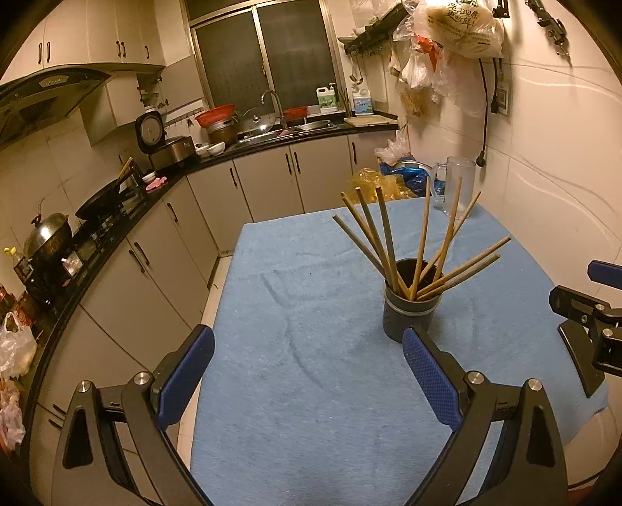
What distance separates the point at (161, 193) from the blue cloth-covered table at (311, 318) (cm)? around 117.2 centimetres
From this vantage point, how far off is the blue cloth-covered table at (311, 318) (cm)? around 38.6 centimetres
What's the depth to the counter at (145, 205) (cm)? around 96.8 centimetres
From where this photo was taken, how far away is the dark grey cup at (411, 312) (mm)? around 272 millimetres
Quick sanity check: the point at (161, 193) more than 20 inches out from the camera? yes
